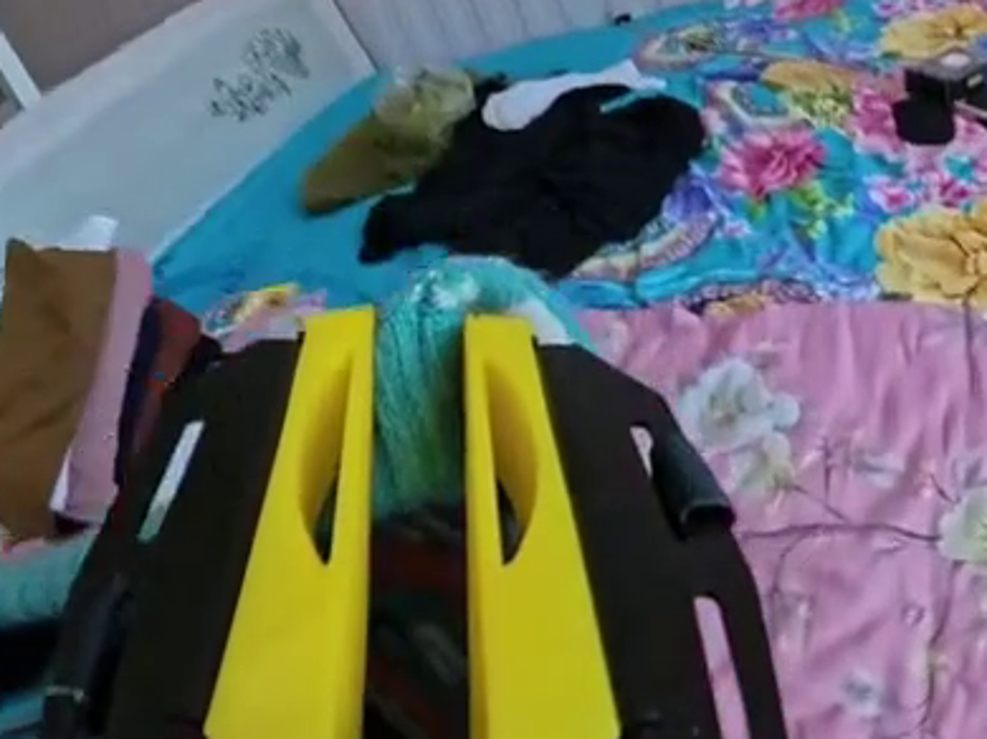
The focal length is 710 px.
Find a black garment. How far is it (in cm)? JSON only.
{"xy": [580, 178], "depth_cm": 111.4}
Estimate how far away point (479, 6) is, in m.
1.94
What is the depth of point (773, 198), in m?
0.94
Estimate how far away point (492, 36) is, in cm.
199.6
